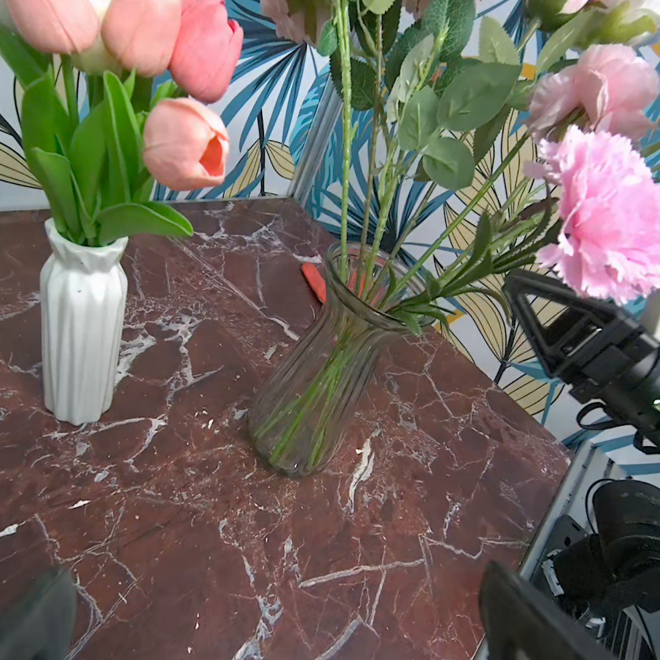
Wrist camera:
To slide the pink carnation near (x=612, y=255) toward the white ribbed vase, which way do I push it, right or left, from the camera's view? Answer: left
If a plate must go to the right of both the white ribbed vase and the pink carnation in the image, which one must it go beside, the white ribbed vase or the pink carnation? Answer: the pink carnation
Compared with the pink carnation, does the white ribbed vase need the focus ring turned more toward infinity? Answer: yes
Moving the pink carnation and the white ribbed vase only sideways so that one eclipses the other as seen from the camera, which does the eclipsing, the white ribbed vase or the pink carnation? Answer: the pink carnation
